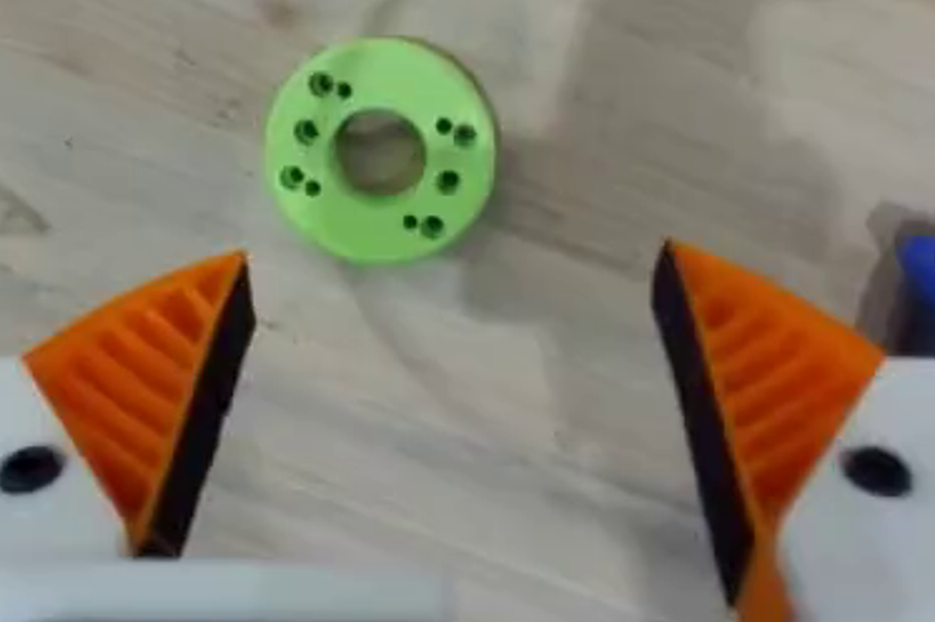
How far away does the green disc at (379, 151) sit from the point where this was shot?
0.363 m
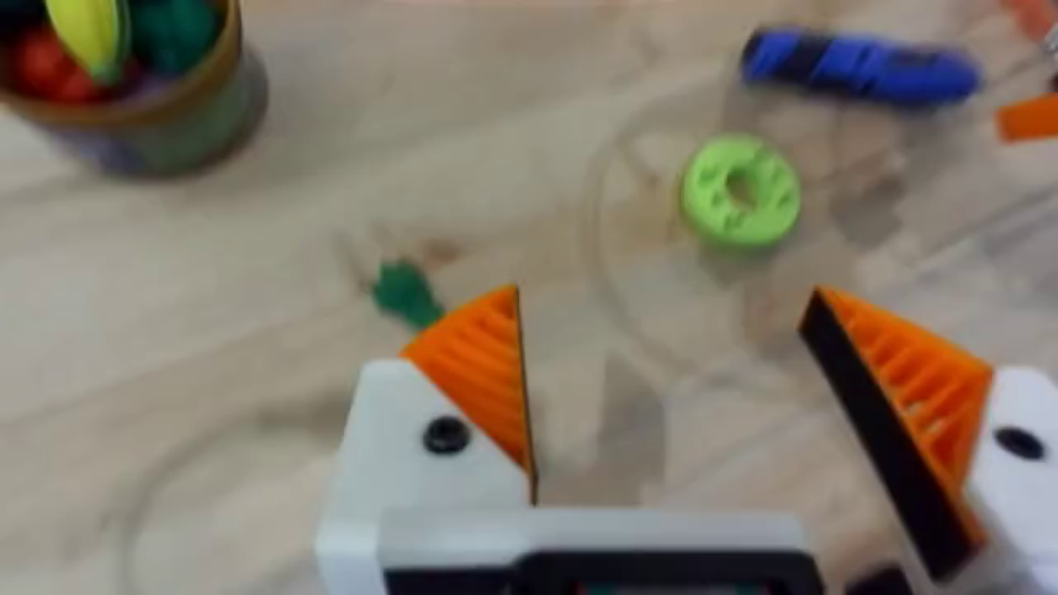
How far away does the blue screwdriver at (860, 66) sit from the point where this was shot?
0.482 m
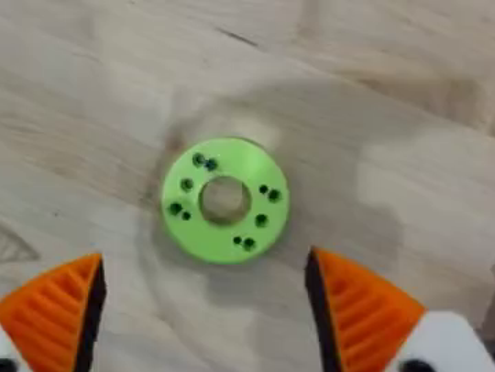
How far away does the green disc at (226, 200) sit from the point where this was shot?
0.369 m
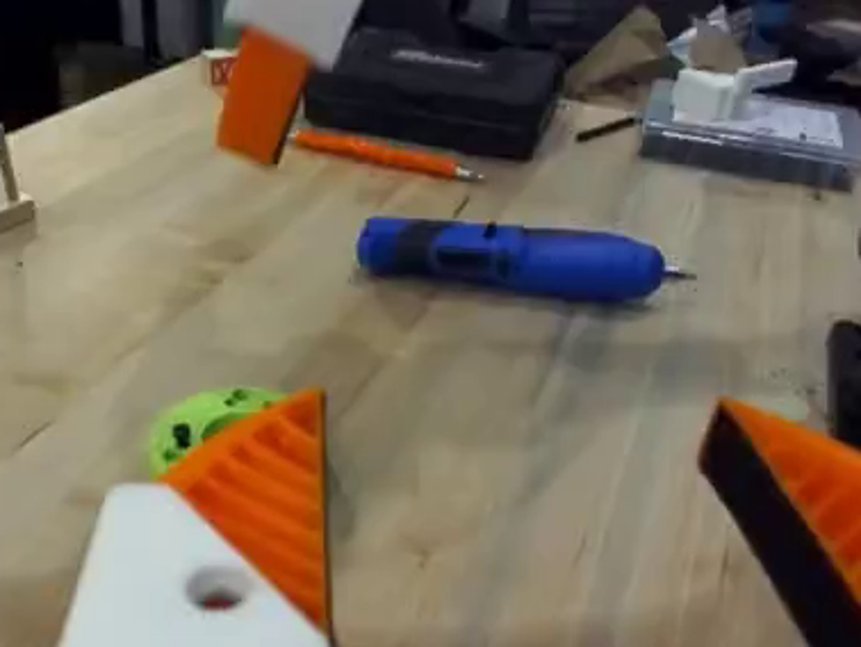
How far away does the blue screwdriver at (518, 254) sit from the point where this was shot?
0.552 m
